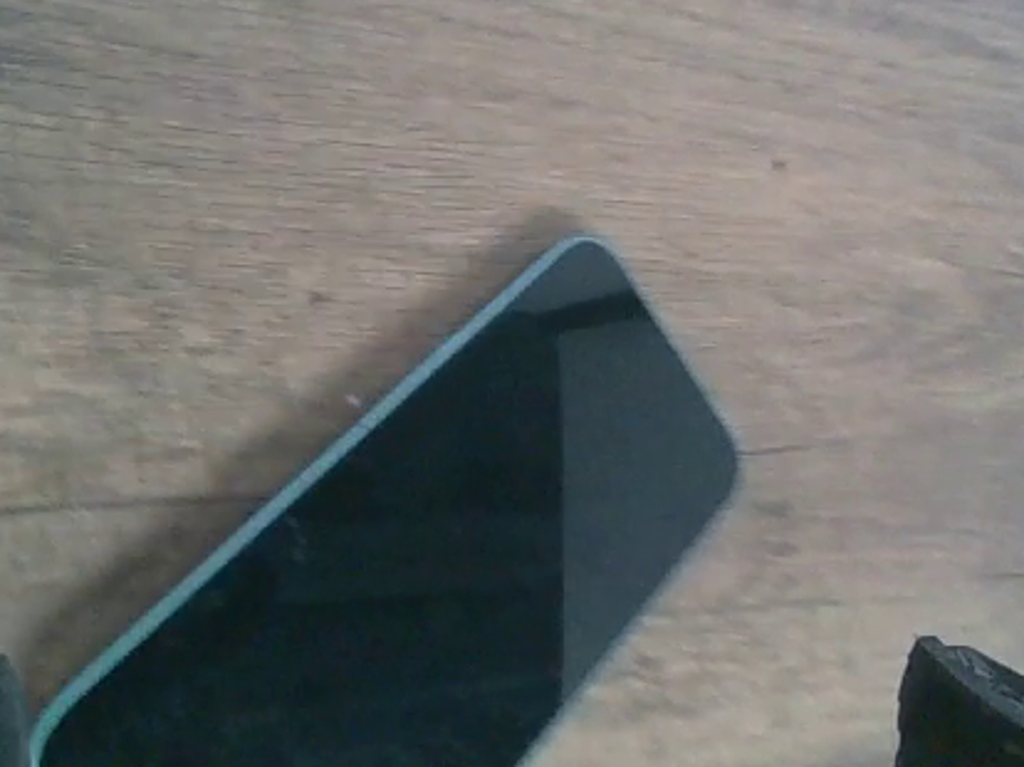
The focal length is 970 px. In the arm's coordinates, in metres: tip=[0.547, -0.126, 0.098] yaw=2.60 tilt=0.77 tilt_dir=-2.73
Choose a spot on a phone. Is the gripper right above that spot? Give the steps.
Phone: at (288, 743)
Spot straight below the gripper: (246, 637)
Error right in the image: about 0.007 m
Error up in the image: about -0.018 m
Image right, in the arm's axes = (cos(yaw), sin(yaw)) = (cos(2.60), sin(2.60)) = (-0.857, 0.516)
Image up, in the arm's axes = (-sin(yaw), cos(yaw)) = (-0.516, -0.857)
Move = error right * image right + error up * image up = 0.007 * (-0.857, 0.516) + (-0.018) * (-0.516, -0.857) = (0.003, 0.019) m
Target = tip + move = (0.547, -0.126) + (0.003, 0.019) = (0.550, -0.107) m
Distance to move = sqrt(0.003^2 + 0.019^2) = 0.019 m
Lined up (within 0.02 m)? 0.019 < 0.02, so yes
